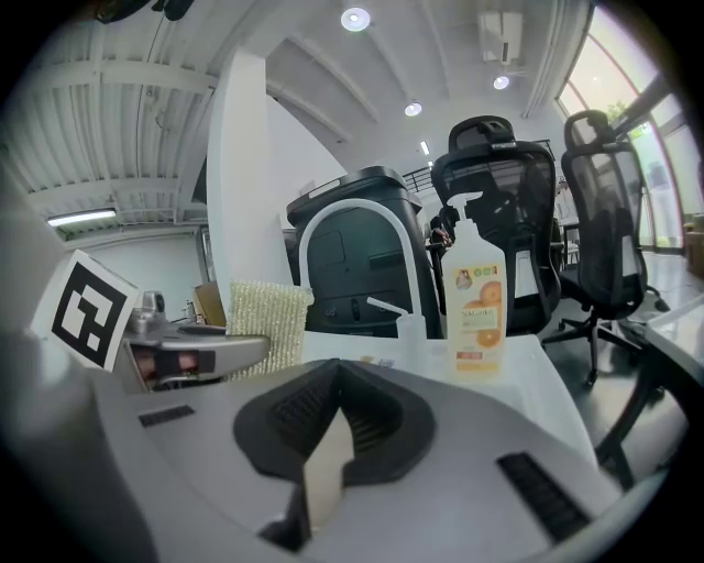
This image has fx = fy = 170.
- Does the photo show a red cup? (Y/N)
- N
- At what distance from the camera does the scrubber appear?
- 16.4 cm
